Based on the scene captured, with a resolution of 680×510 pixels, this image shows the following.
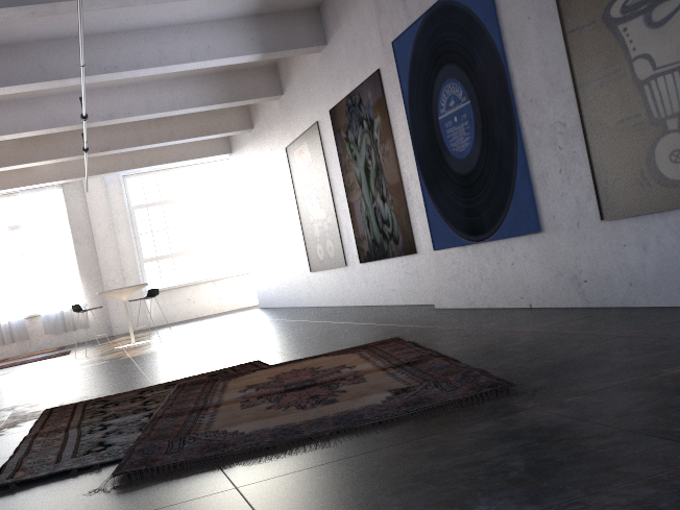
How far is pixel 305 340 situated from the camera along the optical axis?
874 centimetres

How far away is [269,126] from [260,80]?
1578 millimetres

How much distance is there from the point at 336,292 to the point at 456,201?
5880 millimetres

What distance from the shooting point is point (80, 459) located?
4.24m

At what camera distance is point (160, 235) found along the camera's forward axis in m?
22.9

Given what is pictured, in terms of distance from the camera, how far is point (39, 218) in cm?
2194

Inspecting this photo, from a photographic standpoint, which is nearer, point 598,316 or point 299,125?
point 598,316

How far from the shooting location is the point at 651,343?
4.29m

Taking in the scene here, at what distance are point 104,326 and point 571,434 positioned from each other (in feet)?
66.8

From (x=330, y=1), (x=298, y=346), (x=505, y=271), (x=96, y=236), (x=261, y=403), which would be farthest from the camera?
(x=96, y=236)

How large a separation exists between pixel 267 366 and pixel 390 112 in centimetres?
434

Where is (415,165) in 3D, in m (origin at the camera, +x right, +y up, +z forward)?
(0.76, 0.90, 9.20)

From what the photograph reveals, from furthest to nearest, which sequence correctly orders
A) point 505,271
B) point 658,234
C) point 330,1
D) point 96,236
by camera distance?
point 96,236 > point 330,1 > point 505,271 > point 658,234

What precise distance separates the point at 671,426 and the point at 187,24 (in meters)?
9.95

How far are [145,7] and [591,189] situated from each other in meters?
6.45

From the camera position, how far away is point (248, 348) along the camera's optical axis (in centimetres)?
914

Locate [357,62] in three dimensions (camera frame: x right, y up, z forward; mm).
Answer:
(205, 2305, 11009)

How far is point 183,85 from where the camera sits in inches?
569

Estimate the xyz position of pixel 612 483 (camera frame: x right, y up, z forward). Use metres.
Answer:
(0.67, -0.56, 2.26)

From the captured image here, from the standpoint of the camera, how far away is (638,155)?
5.54m

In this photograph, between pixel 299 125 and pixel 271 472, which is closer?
pixel 271 472

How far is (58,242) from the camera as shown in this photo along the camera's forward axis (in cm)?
2202

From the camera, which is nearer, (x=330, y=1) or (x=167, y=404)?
(x=167, y=404)
